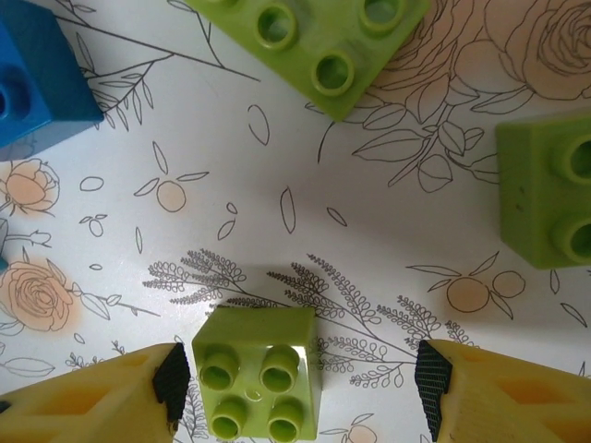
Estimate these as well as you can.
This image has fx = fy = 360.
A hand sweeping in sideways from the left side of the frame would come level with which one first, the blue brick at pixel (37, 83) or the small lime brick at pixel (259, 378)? The blue brick.
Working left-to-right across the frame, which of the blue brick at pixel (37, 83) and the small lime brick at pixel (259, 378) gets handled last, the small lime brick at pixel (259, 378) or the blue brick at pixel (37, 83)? The small lime brick.
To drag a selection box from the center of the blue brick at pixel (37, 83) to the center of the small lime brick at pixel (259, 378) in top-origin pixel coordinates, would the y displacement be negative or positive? Positive.
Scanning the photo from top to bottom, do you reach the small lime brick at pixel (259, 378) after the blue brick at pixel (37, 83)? Yes.
